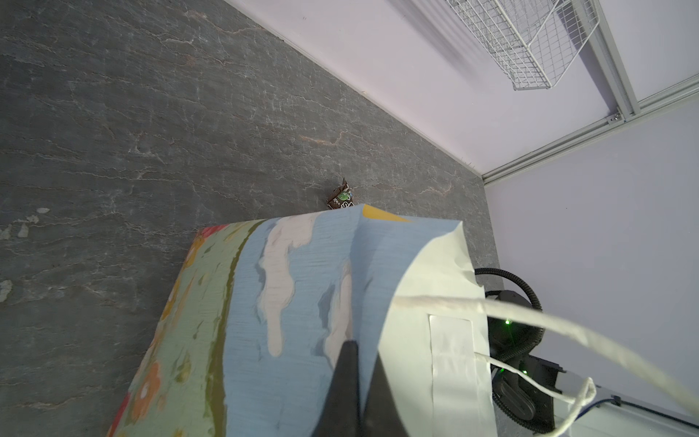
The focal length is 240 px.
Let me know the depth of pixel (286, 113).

About 442 millimetres.

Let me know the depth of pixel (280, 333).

About 116 millimetres.

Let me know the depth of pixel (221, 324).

About 144 millimetres.

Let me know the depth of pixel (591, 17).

About 447 millimetres.

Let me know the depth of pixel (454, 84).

About 601 millimetres.

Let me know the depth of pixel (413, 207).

About 586 millimetres.

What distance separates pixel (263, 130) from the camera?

About 402 millimetres.

